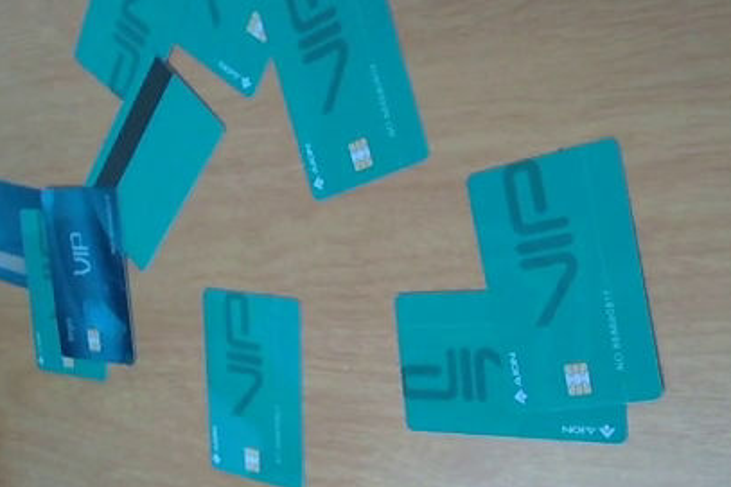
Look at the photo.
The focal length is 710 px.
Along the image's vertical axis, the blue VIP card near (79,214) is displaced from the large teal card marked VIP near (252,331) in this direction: up.
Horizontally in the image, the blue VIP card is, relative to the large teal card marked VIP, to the left.
